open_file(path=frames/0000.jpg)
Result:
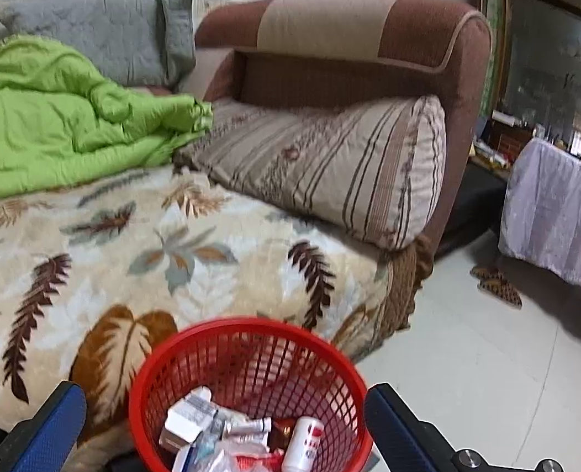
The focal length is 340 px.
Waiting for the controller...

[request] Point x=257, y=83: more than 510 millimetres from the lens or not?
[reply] Yes
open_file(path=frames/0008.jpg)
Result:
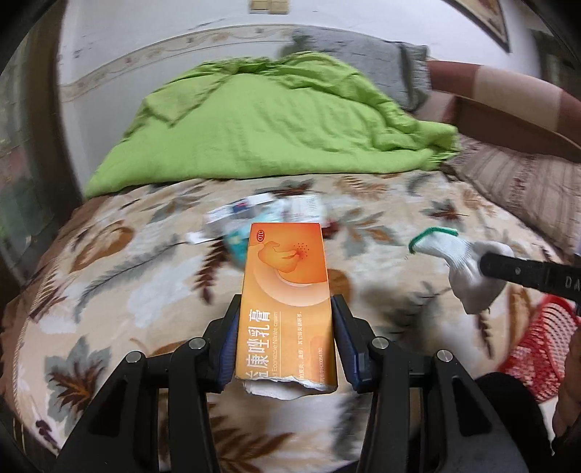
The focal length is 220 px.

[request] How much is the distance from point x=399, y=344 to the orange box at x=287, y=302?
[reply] A string stretched from point x=399, y=344 to the orange box at x=287, y=302 would measure 159 millimetres.
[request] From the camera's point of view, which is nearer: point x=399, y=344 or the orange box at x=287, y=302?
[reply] Of point x=399, y=344 and the orange box at x=287, y=302, the shallower in depth is the orange box at x=287, y=302.
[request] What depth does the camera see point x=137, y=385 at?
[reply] The depth at point x=137, y=385 is 49 millimetres.
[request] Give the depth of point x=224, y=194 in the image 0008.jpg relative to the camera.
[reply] Point x=224, y=194 in the image 0008.jpg is at a depth of 478 millimetres.
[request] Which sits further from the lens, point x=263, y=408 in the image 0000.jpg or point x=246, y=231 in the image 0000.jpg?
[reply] Of point x=246, y=231 in the image 0000.jpg and point x=263, y=408 in the image 0000.jpg, the camera is farther from point x=246, y=231 in the image 0000.jpg.
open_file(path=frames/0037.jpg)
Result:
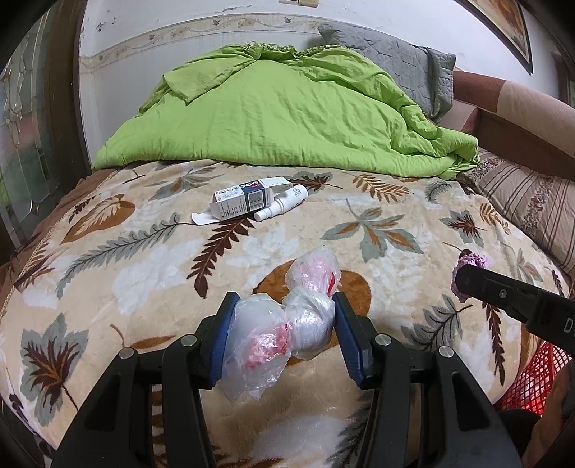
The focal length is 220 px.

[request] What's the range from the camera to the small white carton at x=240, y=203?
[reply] Looking through the camera, the small white carton at x=240, y=203 is about 294 millimetres away.
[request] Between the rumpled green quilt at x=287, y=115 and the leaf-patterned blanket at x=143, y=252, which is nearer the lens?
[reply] Of the leaf-patterned blanket at x=143, y=252 and the rumpled green quilt at x=287, y=115, the one in front from the camera's view is the leaf-patterned blanket.
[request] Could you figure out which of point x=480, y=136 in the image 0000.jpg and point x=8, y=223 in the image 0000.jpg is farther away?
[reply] Comparing point x=480, y=136 in the image 0000.jpg with point x=8, y=223 in the image 0000.jpg, the object at greater depth is point x=480, y=136 in the image 0000.jpg.
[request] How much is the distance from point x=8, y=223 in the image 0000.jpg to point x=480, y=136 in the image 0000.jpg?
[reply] Point x=8, y=223 in the image 0000.jpg and point x=480, y=136 in the image 0000.jpg are 2963 millimetres apart.
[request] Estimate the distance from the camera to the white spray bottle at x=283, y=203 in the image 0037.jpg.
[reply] The white spray bottle at x=283, y=203 in the image 0037.jpg is at a depth of 332 millimetres.
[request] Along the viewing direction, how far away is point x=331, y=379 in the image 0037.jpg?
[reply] Point x=331, y=379 in the image 0037.jpg has a depth from the camera of 144 millimetres.
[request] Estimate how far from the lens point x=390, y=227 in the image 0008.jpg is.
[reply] The z-distance from the camera to point x=390, y=227 in the image 0008.jpg is 367 millimetres.
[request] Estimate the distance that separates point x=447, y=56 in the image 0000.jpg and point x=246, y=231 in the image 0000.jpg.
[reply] Between point x=447, y=56 in the image 0000.jpg and point x=246, y=231 in the image 0000.jpg, the distance is 514 millimetres.
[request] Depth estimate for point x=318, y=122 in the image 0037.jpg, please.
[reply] The photo places point x=318, y=122 in the image 0037.jpg at a depth of 558 millimetres.
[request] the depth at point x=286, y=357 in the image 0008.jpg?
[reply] The distance between the lens and point x=286, y=357 in the image 0008.jpg is 88 millimetres.
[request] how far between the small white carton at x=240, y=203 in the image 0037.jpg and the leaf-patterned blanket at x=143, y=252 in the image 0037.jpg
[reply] The direct distance between the small white carton at x=240, y=203 in the image 0037.jpg and the leaf-patterned blanket at x=143, y=252 in the image 0037.jpg works out to 148 millimetres.
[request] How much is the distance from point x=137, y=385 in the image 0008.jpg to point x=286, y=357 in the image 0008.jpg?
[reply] The real-world distance between point x=137, y=385 in the image 0008.jpg and point x=286, y=357 in the image 0008.jpg is approximately 62 millimetres.
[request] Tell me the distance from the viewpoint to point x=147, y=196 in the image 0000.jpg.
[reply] Measured from the camera, point x=147, y=196 in the image 0000.jpg is 608 millimetres away.
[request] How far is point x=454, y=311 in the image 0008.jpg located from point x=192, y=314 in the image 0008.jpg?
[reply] Point x=454, y=311 in the image 0008.jpg and point x=192, y=314 in the image 0008.jpg sit about 313 millimetres from each other.
